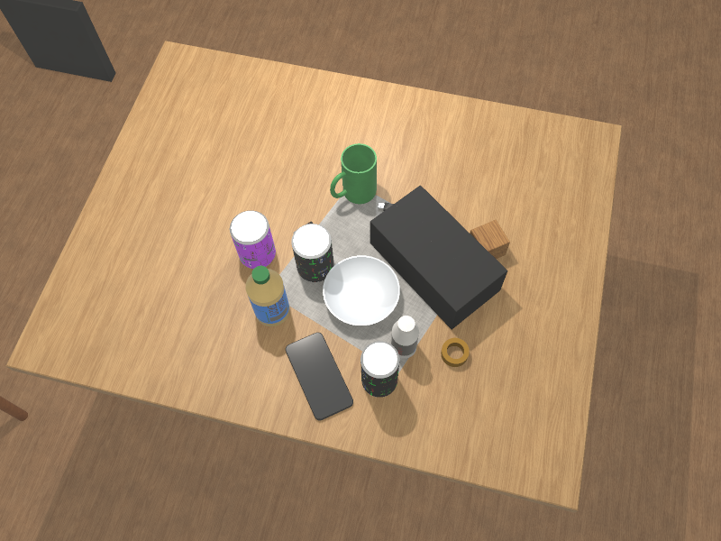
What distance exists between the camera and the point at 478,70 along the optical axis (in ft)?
8.04

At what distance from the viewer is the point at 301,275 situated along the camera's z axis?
1393 millimetres

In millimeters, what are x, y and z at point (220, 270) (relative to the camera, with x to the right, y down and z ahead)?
(-279, -1, 1417)

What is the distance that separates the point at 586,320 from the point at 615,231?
90.6cm

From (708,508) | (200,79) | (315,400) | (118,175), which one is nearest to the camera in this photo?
(315,400)

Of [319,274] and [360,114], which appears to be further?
[360,114]

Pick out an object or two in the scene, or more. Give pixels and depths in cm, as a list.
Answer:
- bottle [268, 296]: 125.4 cm
- mug [353, 181]: 140.6 cm
- can [313, 252]: 130.7 cm
- phone [319, 376]: 130.9 cm

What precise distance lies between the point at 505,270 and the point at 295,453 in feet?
2.88

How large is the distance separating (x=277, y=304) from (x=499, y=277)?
0.41 meters

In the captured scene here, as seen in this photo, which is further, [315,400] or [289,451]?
[289,451]

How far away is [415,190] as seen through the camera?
1385 millimetres

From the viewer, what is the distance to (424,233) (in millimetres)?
1343

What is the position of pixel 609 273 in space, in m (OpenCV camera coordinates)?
(0.736, 0.009, 2.105)

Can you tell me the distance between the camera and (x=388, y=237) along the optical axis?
4.398ft

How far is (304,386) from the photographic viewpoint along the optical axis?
1.30 m

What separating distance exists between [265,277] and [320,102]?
21.32 inches

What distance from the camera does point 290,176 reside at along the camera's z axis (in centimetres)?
151.2

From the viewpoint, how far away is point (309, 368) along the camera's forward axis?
4.317ft
